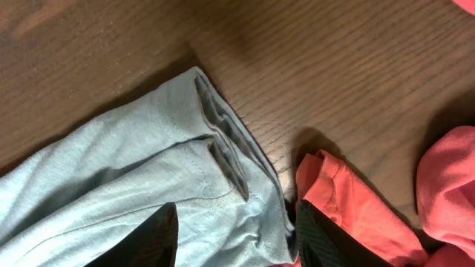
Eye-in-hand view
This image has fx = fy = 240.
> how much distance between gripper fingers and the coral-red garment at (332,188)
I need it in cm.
8
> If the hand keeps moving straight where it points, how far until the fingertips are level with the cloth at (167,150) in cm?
6
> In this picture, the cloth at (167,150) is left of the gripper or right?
left
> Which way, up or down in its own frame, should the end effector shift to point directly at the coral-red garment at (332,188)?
down
